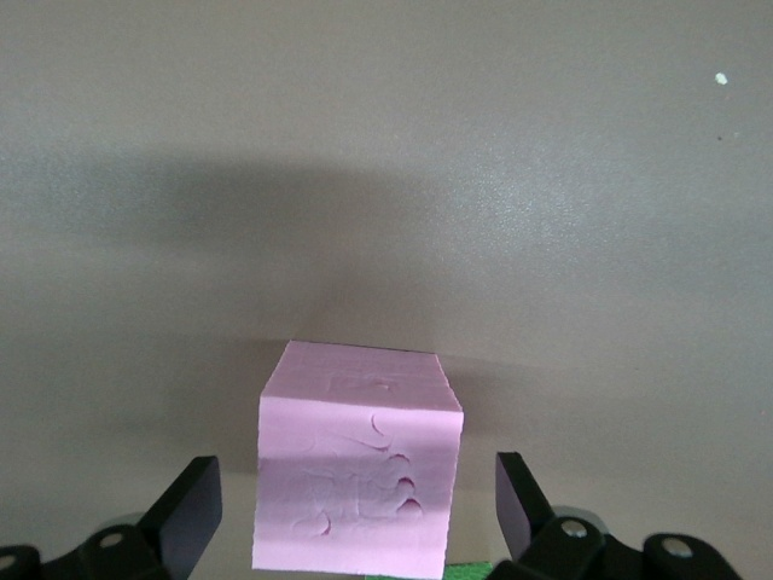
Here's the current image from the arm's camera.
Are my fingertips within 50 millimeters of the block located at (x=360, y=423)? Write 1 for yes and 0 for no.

1

